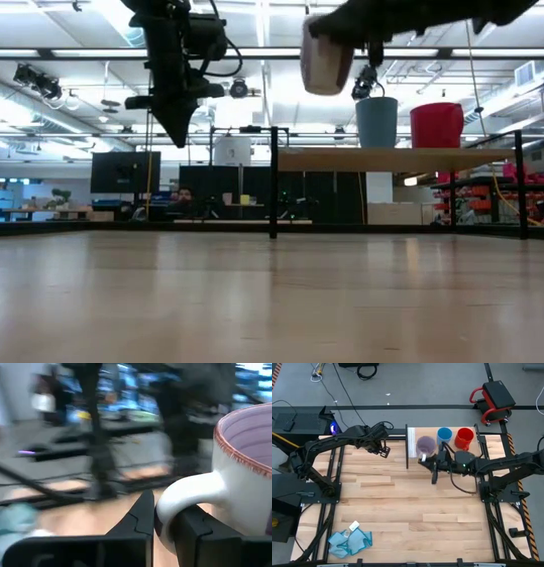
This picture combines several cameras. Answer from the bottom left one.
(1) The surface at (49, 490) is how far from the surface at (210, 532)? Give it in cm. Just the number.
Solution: 61.4
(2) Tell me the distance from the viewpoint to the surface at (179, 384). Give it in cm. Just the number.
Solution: 28.1
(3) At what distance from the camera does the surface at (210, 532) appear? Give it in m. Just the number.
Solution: 0.058
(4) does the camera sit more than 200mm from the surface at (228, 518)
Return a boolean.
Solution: false
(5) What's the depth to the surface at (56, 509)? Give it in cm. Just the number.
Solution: 62.0
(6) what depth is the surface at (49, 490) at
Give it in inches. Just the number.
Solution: 23.4
